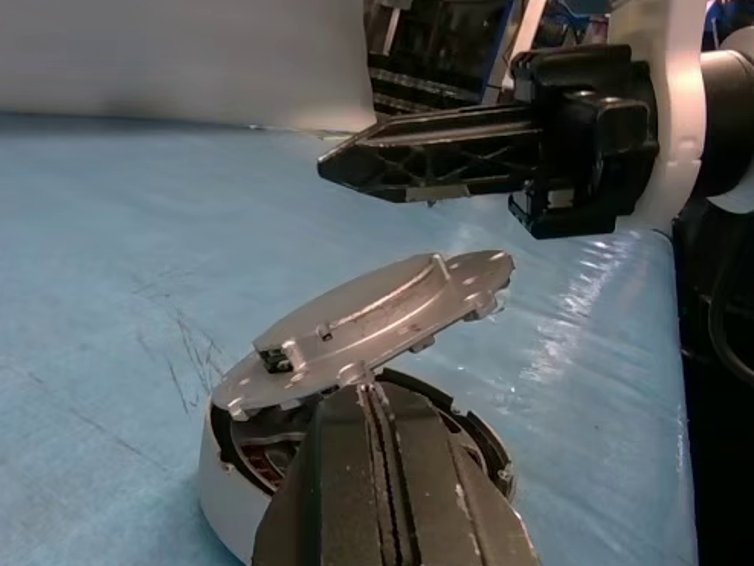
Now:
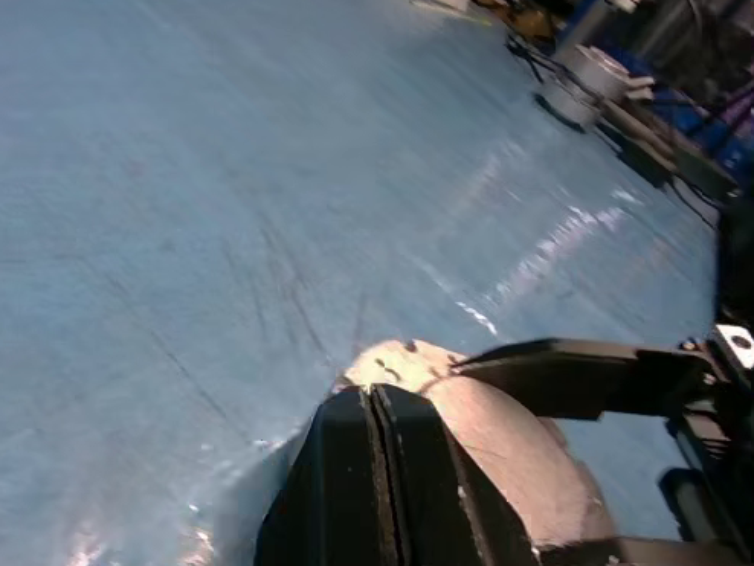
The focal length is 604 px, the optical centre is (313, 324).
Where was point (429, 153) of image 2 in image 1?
[343, 237]
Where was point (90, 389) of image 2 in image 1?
[10, 454]
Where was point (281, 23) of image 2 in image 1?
[191, 179]
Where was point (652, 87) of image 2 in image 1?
hidden
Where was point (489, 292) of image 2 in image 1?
hidden
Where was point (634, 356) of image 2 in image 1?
moved
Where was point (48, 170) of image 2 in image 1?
out of view
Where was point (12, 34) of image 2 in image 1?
out of view
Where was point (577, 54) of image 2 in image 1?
hidden
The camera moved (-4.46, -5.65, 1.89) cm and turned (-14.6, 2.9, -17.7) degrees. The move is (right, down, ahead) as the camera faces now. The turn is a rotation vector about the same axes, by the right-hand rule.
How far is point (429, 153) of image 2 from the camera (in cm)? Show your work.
Same point in image 1: (343, 237)
Lens distortion: small
With the camera's turn undone = (343, 237) rotated by (14.6, -2.9, 17.7) degrees = (365, 83)
Parallax in y = 83 - 153 = -70 px
Pixels from centre = 83 - 324 = -241 px
Depth = (focal length · move down - pixels from centre · move ahead) / parallax = (604 · (-5.65) - (-241) · 1.89) / (-70) = (-3412.6 - (-455.49)) / (-70) = -2957.11 / (-70) = 42.2 cm
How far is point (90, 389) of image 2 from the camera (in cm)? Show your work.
Same point in image 1: (10, 454)
Lens distortion: small
With the camera's turn undone = (10, 454) rotated by (14.6, -2.9, 17.7) degrees = (-30, 197)
Parallax in y = 197 - 389 = -192 px
Pixels from centre = 197 - 324 = -127 px
Depth = (focal length · move down - pixels from centre · move ahead) / parallax = (604 · (-5.65) - (-127) · 1.89) / (-192) = (-3412.6 - (-240.03)) / (-192) = -3172.57 / (-192) = 16.5 cm
